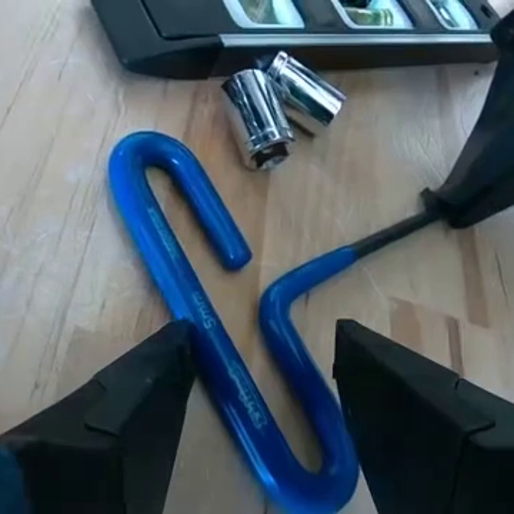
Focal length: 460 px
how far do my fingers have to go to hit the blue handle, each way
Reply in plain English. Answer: The move that takes the tool tip to the blue handle, in its own frame, is 0.8 cm to the right, 2.8 cm down and 1.8 cm back.
